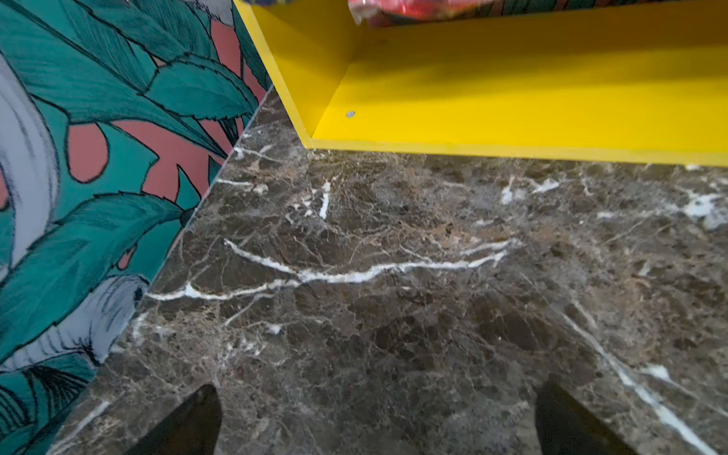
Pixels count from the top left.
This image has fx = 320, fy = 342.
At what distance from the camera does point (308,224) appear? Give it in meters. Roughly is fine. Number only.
0.27
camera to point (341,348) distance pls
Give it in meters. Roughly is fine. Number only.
0.21
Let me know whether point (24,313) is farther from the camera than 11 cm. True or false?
true
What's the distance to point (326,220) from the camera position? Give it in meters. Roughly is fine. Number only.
0.27
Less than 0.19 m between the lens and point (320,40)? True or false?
false
